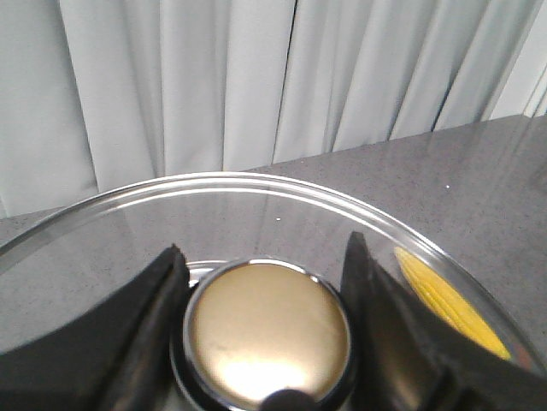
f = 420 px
| the spot at pixel 348,80 camera distance (cm) | 70.0 |
| nearer to lens (the spot at pixel 95,297 / the spot at pixel 202,117) | spot at pixel 95,297 |
| the spot at pixel 372,104 z distance from camera (cm) | 75.6 |
| d(the spot at pixel 491,190, the spot at pixel 348,80) (cm) | 31.3 |
| which nearer the spot at pixel 391,222 vs the spot at pixel 524,164 | spot at pixel 391,222 |
